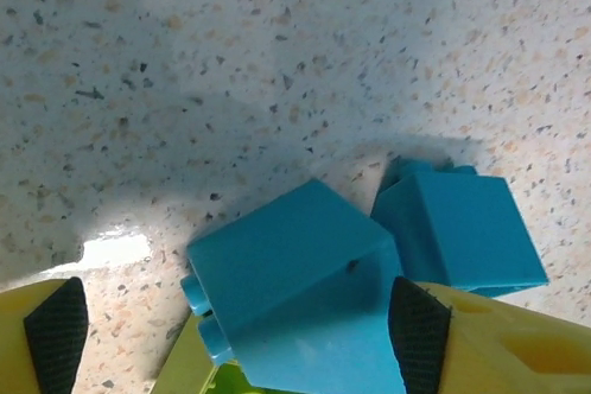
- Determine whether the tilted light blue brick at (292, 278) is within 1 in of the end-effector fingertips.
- yes
